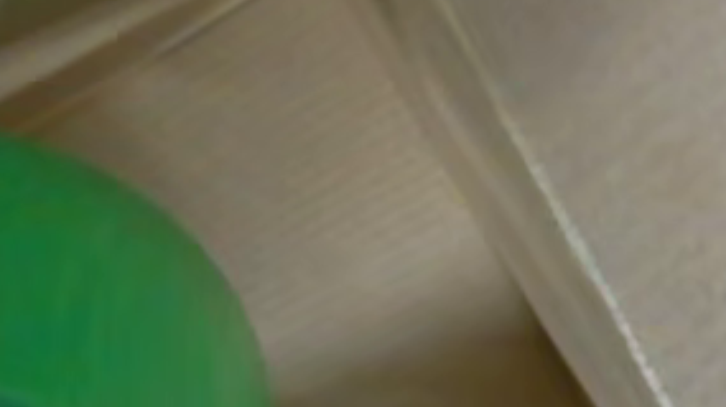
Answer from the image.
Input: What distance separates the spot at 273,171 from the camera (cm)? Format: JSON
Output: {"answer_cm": 19.0}
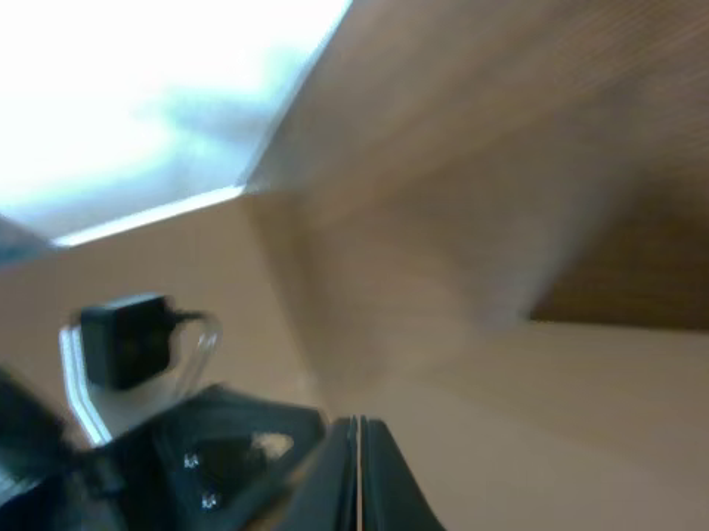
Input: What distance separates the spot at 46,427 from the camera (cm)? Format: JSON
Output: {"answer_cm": 26.8}
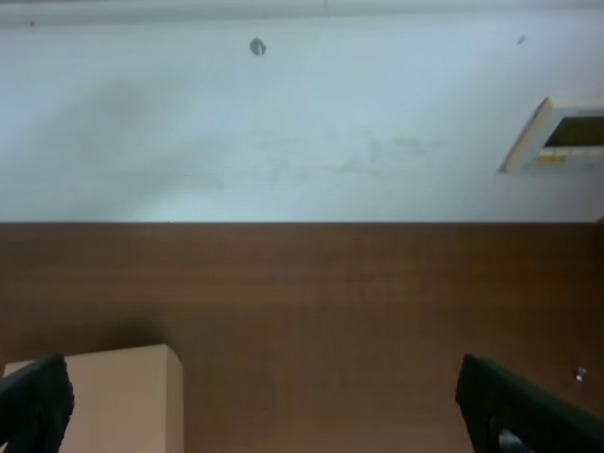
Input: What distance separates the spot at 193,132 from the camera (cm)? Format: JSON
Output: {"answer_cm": 53.8}
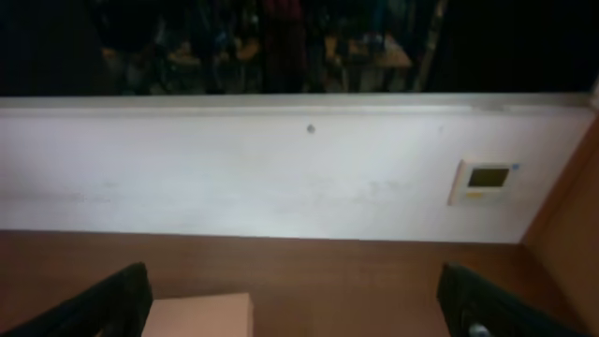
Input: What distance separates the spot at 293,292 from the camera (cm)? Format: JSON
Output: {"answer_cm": 69.8}
